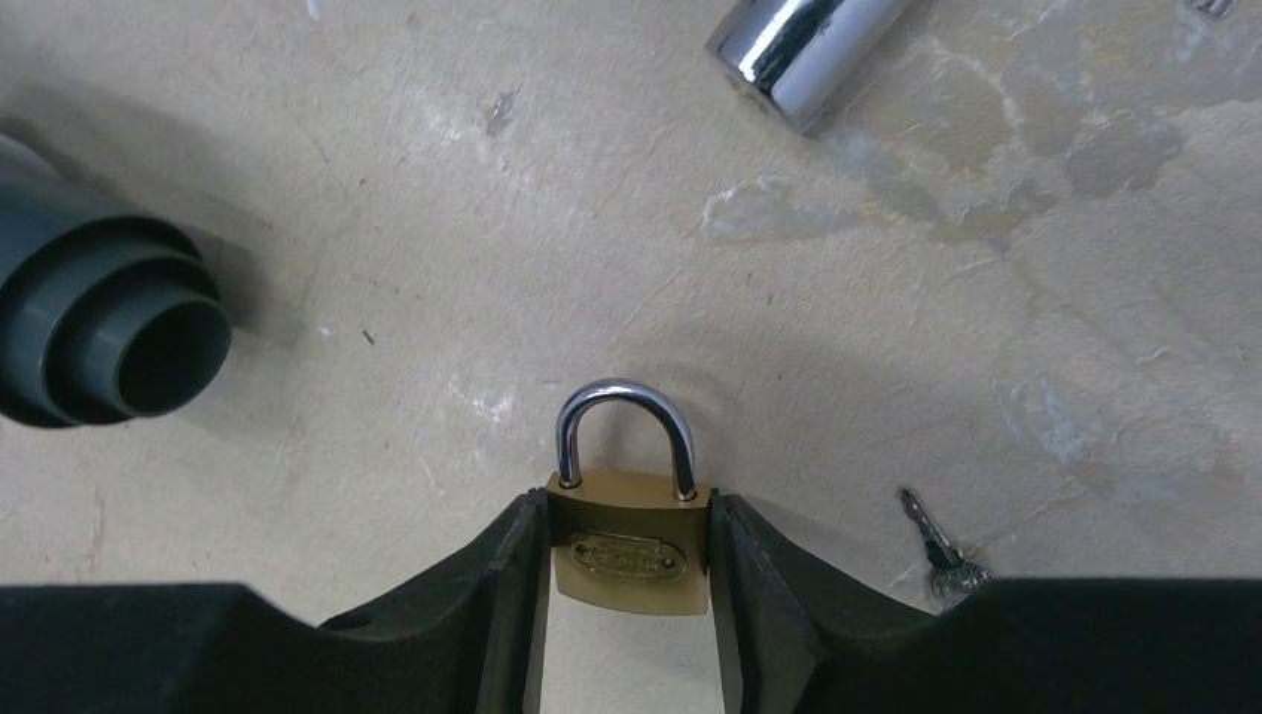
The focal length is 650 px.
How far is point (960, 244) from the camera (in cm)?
13.5
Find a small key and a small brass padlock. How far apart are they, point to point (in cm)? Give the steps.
Small key: pixel (957, 576), depth ~ 15.0 cm
Small brass padlock: pixel (628, 519), depth ~ 13.7 cm
Offset across the image ~ 7.9 cm
Depth offset = 15.0 - 13.7 = 1.3 cm
Straight-line distance = sqrt(offset across the image**2 + depth offset**2) = sqrt(7.9**2 + 1.3**2) = 8.0 cm
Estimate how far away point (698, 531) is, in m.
0.137
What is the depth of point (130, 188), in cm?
17.1
